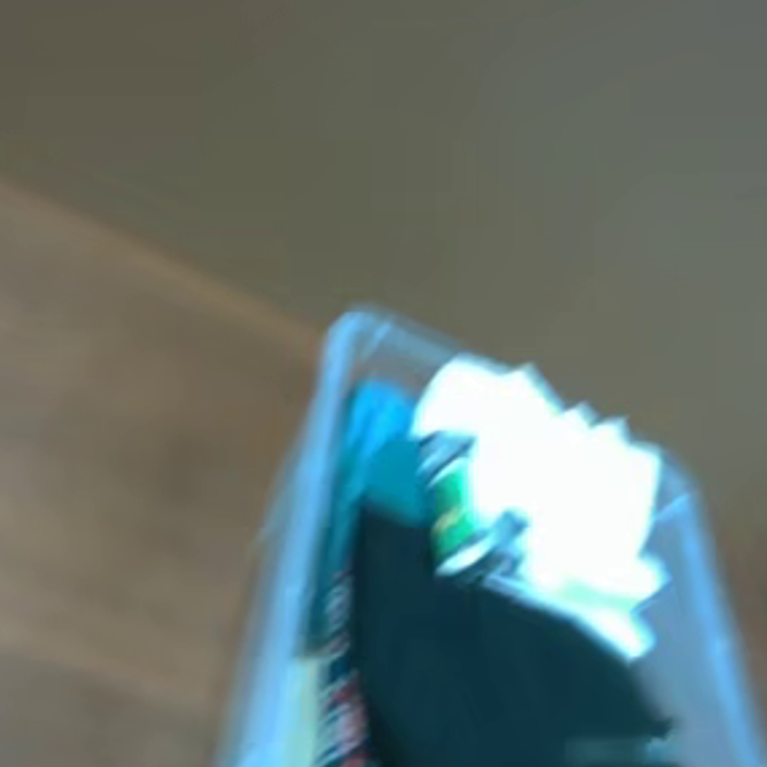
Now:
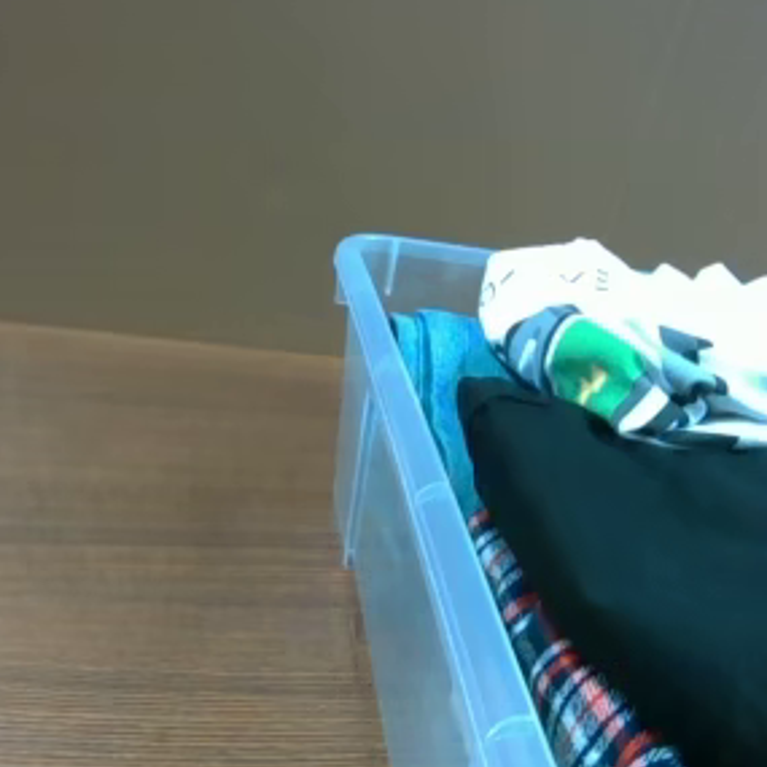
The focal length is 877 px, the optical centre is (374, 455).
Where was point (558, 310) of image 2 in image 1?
[458, 444]
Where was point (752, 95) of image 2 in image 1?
[725, 273]
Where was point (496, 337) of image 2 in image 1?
[418, 435]
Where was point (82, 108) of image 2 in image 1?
[192, 94]
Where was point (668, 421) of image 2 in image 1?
[473, 572]
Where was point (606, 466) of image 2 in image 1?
[416, 593]
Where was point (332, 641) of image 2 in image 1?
[229, 600]
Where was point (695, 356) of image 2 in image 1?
[517, 531]
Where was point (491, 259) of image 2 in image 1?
[446, 365]
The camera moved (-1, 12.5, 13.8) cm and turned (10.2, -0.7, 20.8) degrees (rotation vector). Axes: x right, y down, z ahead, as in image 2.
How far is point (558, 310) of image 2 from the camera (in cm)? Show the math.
Same point in image 1: (458, 444)
Lens distortion: small
With the camera's turn undone = (458, 444) rotated by (-10.2, 0.7, -20.8) degrees = (488, 566)
Parallax in y = 566 − 310 = 256 px
Pixels from centre = 566 − 455 = 111 px
Depth = (focal length × move down − pixels from centre × move ahead) ÷ parallax = (877 × 12.5 − 111 × 13.8) ÷ 256 = (10962.5 − 1531.8) ÷ 256 = 9430.7 ÷ 256 = 36.8 cm
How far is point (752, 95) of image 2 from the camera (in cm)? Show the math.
Same point in image 1: (725, 273)
Lens distortion: small
With the camera's turn undone = (725, 273) rotated by (-10.2, 0.7, -20.8) degrees = (668, 317)
Parallax in y = 317 − 95 = 222 px
Pixels from centre = 317 − 455 = -138 px
Depth = (focal length × move down − pixels from centre × move ahead) ÷ parallax = (877 × 12.5 − (-138) × 13.8) ÷ 222 = (10962.5 − (-1904.4)) ÷ 222 = 12866.9 ÷ 222 = 58.0 cm
